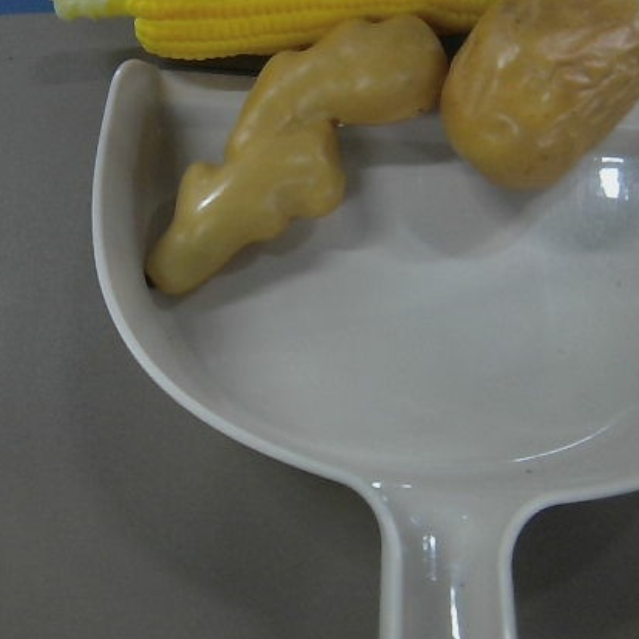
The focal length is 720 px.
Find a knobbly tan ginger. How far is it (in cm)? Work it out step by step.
Location: (374, 71)
Edge pixels: (156, 285), (416, 17)
Size in pixels = √((416 - 156)² + (285 - 17)²) = 373 px
Real size ≈ 13.0 cm
Depth = focal length · real size / size in pixels = 720 · 13.0 / 373 = 25.1 cm
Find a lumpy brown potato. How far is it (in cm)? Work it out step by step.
Location: (559, 60)
Edge pixels: (504, 0), (620, 117)
Size in pixels = √((620 - 504)² + (117 - 0)²) = 165 px
Real size ≈ 5.2 cm
Depth = focal length · real size / size in pixels = 720 · 5.2 / 165 = 22.7 cm
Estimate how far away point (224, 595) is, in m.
0.238
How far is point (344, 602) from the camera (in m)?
0.235
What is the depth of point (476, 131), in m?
0.233
